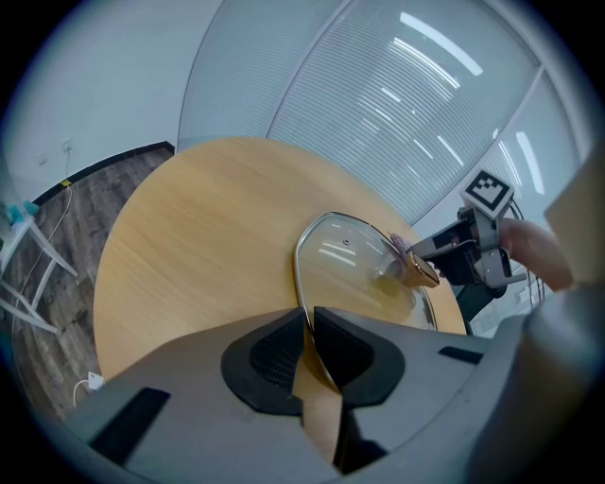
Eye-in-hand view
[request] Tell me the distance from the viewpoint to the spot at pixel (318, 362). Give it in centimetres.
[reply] 10.5 cm
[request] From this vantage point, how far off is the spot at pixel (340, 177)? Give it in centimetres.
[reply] 50.2 cm
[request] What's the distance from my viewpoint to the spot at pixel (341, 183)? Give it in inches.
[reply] 17.2 in
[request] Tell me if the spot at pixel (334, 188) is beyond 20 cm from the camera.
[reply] Yes
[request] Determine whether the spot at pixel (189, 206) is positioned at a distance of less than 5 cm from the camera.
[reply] No
